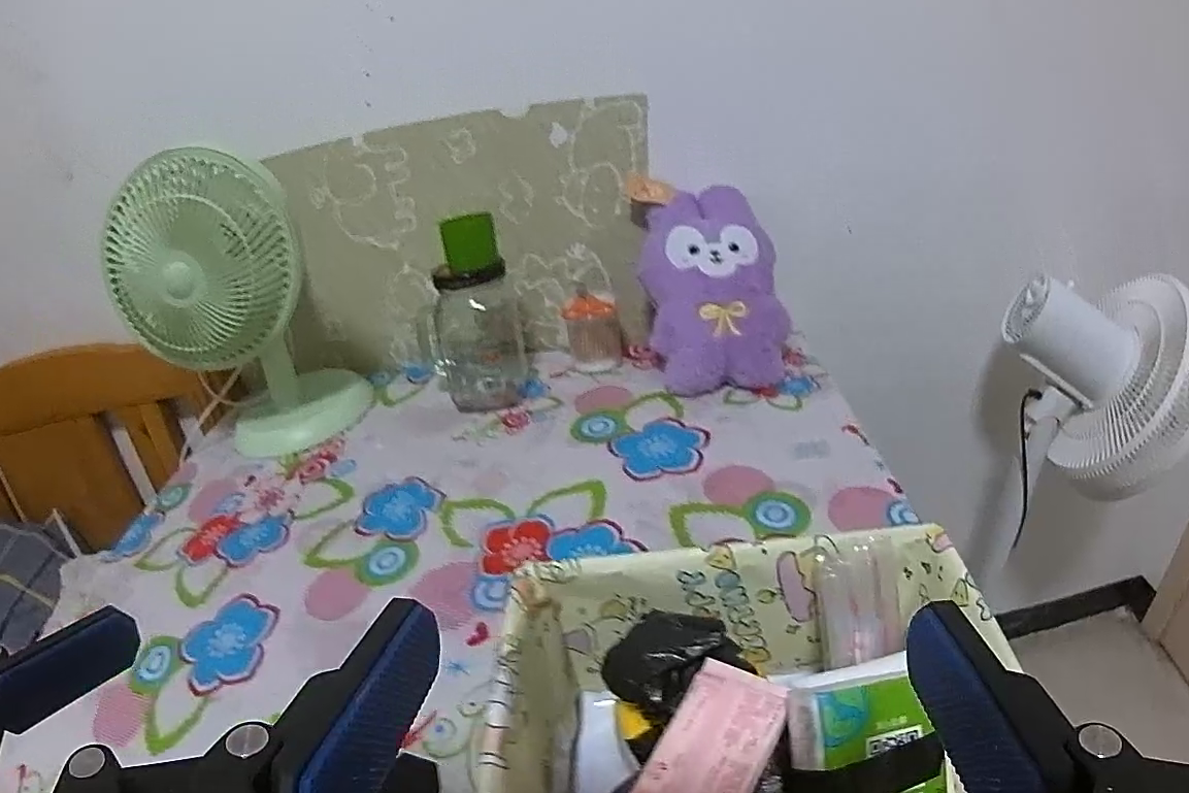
Query: Is a gripper opening of 20 cm too small to fit around the purple plush rabbit at (707,255)?
Result: no
Query: is the box at (570,613) down or up from the white floor fan at (1131,366) in the frame
Result: down
Query: camera frame: the location of the box at (570,613) relative to the purple plush rabbit at (707,255), as left/right, up/down, forward/back distances?
Result: 8.1 cm to the left; 25.3 cm down; 31.9 cm back
Query: In this wrist-camera shot, is the purple plush rabbit at (707,255) to the right or the left of the white floor fan at (1131,366)?
Result: left
Query: Does sliding the white floor fan at (1131,366) across to the box at (570,613) bring it closer to the camera or take it farther from the camera?
Result: closer
